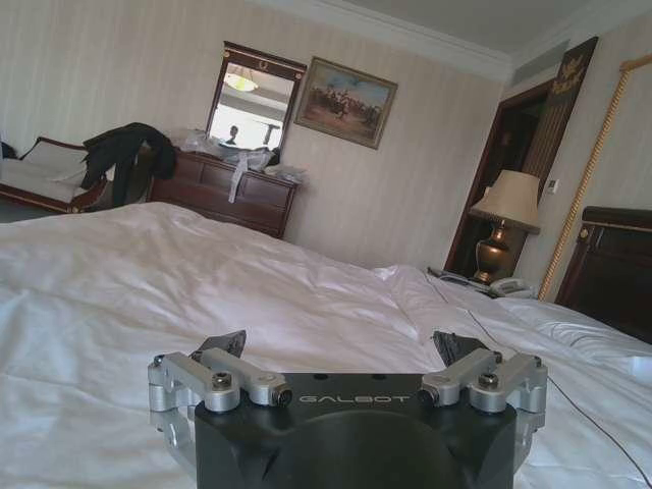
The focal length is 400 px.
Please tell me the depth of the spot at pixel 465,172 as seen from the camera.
12.3 feet.
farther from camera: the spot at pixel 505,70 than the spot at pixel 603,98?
Yep.
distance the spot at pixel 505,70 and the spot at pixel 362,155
5.0 feet.
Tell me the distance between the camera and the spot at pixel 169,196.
10.7 feet.
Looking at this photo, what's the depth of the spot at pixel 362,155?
12.2 feet.
